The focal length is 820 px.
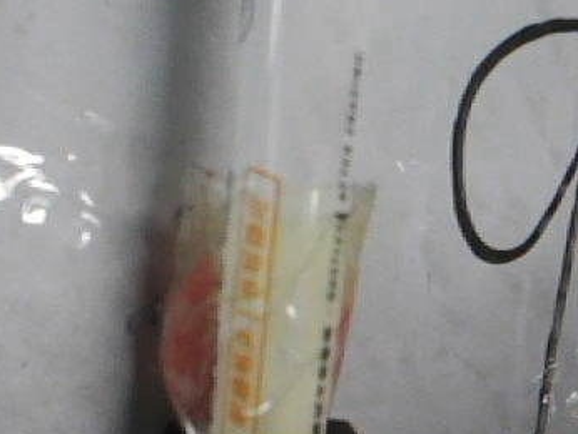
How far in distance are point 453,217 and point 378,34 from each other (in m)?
0.036

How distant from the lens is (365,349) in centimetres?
14.0

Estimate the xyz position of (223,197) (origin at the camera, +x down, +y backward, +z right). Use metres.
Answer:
(-0.003, -0.110, -0.009)

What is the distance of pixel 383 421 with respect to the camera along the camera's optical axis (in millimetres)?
146

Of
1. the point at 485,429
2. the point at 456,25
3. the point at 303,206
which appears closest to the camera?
the point at 303,206

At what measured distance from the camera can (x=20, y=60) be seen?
0.101 m

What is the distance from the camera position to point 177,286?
11.4 centimetres

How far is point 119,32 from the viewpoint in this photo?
0.351 ft

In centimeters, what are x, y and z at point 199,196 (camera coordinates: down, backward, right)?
(-0.3, -11.0, -1.2)

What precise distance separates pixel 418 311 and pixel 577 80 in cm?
5.4

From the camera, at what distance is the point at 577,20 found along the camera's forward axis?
155 mm

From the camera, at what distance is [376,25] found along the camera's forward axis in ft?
0.426

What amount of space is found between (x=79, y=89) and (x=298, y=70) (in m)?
0.031

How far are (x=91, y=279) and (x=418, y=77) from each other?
0.063m

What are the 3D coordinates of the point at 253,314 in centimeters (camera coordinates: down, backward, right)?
(1.1, -9.6, -0.4)

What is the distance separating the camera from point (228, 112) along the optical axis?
116mm

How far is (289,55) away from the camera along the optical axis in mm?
92

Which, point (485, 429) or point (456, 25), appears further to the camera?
point (485, 429)

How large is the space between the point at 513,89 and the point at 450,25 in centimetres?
1.9

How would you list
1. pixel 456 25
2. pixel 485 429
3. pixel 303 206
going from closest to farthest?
pixel 303 206
pixel 456 25
pixel 485 429

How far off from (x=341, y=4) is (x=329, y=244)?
0.027 m

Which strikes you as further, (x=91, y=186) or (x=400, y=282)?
(x=400, y=282)

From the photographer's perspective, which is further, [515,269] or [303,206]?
[515,269]
